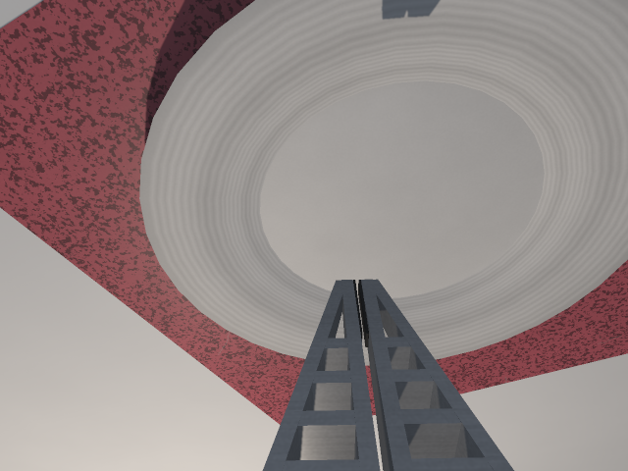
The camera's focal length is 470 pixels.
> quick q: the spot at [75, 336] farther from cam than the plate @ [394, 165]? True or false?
true
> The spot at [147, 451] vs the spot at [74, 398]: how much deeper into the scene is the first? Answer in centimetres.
The gap is 6.1 centimetres.
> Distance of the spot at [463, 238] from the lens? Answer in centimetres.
Its depth is about 20.2 centimetres.
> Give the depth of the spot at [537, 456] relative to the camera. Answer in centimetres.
The spot at [537, 456] sits about 39.0 centimetres away.
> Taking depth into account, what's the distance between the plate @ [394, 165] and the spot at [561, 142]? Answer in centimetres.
~5.8 centimetres
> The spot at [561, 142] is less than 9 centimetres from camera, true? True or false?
false
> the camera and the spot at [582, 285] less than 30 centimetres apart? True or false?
true
